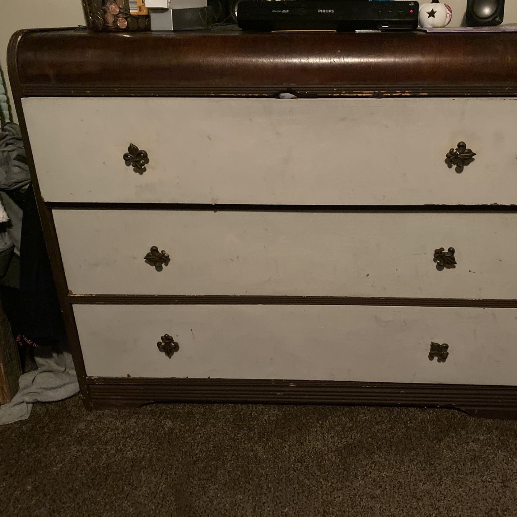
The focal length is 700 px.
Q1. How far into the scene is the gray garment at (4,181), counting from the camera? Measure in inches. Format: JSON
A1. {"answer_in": 61.5}

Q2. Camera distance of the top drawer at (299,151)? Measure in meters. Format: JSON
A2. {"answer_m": 1.397}

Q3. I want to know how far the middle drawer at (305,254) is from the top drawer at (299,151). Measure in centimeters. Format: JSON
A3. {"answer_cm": 23.0}

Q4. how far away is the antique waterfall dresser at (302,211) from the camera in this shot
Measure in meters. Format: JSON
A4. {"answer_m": 1.462}

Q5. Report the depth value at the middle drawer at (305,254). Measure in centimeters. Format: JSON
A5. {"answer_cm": 150.2}

